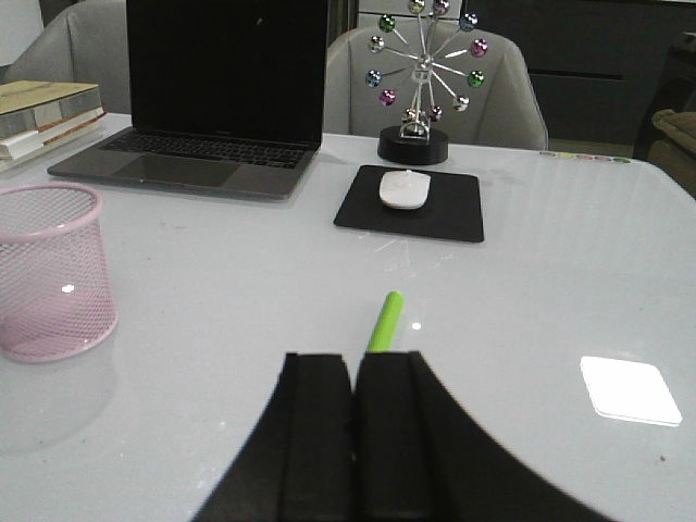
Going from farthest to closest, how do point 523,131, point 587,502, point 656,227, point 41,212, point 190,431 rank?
point 523,131, point 656,227, point 41,212, point 190,431, point 587,502

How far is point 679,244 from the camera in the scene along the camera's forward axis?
0.587 metres

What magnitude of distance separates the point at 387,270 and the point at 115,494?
29.4 cm

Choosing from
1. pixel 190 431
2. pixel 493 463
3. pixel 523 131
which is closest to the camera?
pixel 493 463

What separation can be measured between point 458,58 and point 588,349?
71.2cm

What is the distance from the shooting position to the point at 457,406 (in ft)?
0.309

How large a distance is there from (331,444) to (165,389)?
299 mm

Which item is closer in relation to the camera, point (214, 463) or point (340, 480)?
point (340, 480)

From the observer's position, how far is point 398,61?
102.6cm

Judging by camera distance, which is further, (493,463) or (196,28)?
(196,28)

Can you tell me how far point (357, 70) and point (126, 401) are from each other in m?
0.827

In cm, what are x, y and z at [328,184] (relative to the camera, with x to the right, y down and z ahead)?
(-2.0, -8.3, 69.3)

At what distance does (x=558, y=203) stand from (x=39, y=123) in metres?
0.685

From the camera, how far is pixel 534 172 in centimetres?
77.5

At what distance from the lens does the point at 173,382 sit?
363mm

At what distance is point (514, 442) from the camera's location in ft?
1.086

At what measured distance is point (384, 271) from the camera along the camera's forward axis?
1.655 feet

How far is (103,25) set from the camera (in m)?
1.171

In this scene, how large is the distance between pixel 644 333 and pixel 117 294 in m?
0.434

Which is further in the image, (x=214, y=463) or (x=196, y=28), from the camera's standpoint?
(x=196, y=28)

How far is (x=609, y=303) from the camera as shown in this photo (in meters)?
0.473

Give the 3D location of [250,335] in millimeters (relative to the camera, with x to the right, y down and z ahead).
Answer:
(-72, 66, 411)

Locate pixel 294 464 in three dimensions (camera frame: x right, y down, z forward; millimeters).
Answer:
(-8, 33, 82)
